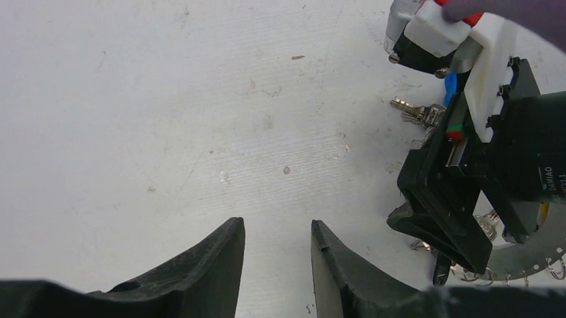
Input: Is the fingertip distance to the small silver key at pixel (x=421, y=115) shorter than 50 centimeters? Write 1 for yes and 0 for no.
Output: 1
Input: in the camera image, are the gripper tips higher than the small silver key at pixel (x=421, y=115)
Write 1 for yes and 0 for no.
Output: 0
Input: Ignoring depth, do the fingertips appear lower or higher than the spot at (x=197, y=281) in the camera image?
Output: higher
